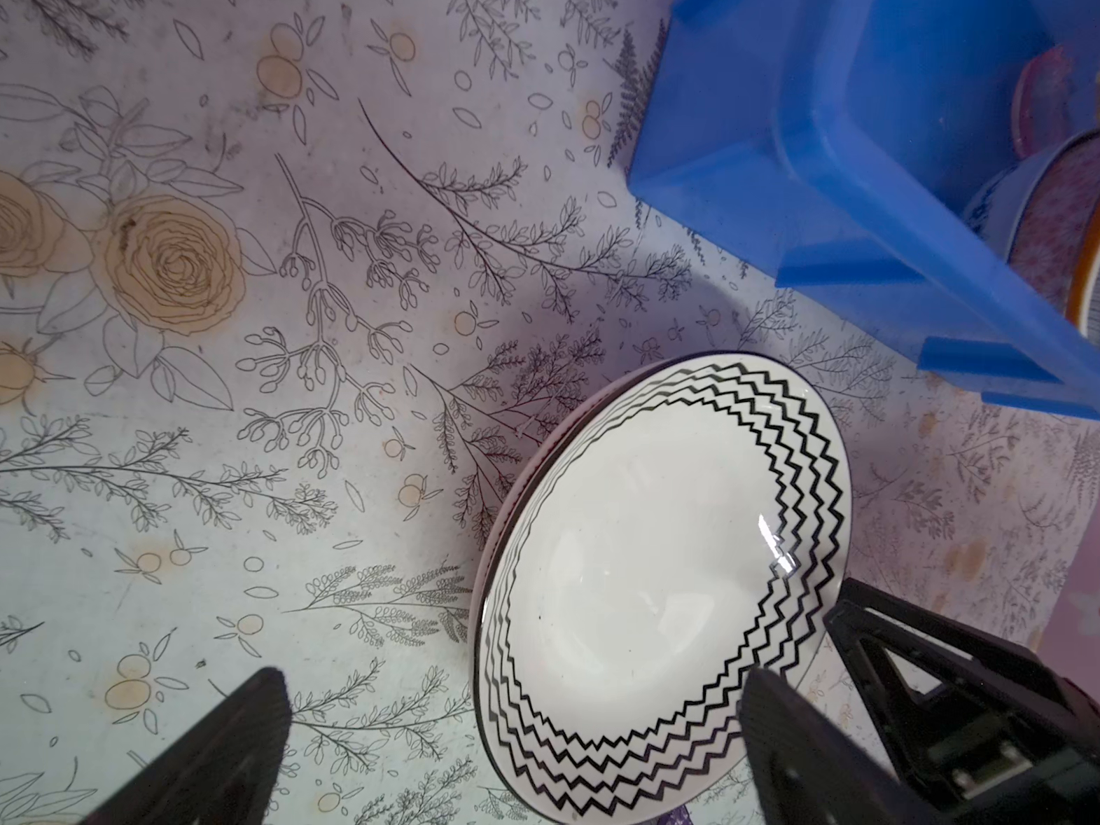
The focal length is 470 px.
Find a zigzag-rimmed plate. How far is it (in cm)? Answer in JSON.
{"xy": [670, 564], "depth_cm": 24.6}
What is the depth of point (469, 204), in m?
0.183
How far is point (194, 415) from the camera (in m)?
0.159
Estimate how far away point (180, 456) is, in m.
0.159
